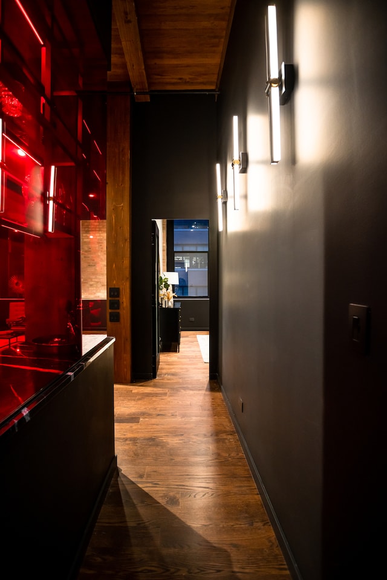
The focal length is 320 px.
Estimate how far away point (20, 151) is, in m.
1.389
